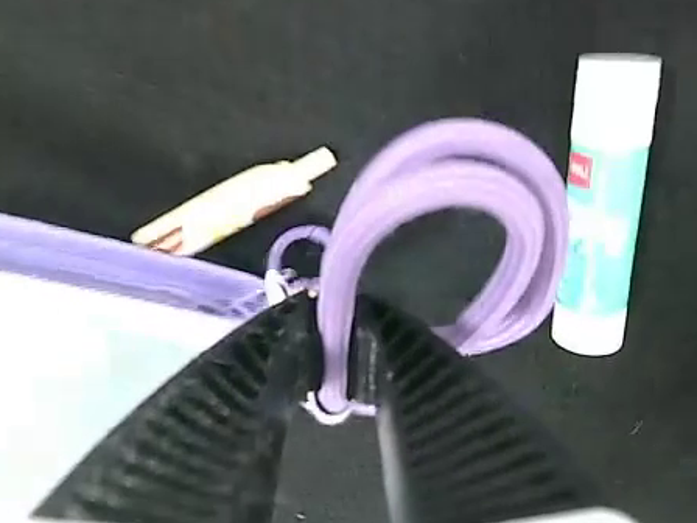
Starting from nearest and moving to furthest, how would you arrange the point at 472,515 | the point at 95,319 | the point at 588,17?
the point at 472,515, the point at 588,17, the point at 95,319

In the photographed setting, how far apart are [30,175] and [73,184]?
0.042 feet

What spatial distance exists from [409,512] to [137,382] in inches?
6.42

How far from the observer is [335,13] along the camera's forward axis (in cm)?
18.6

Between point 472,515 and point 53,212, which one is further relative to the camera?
point 53,212

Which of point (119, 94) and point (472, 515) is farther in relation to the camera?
point (119, 94)

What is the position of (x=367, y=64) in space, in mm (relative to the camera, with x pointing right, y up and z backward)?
(5, 54, -190)

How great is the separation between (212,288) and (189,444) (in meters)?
0.117

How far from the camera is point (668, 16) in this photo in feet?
0.590

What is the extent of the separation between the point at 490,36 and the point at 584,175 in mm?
45

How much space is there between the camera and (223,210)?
0.201 meters

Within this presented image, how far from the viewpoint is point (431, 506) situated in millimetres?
88

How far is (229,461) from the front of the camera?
0.312ft

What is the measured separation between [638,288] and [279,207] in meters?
0.110

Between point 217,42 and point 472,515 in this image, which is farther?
point 217,42

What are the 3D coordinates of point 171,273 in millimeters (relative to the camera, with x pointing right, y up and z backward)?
(-52, -3, -211)

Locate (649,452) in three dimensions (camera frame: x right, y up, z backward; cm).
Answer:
(9.9, -6.2, -23.3)

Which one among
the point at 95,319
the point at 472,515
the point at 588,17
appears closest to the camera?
the point at 472,515

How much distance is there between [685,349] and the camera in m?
0.217

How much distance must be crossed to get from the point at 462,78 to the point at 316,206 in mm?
56

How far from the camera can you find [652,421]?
22.8cm

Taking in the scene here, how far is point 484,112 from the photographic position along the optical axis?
0.193 meters

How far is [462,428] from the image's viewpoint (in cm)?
10.0
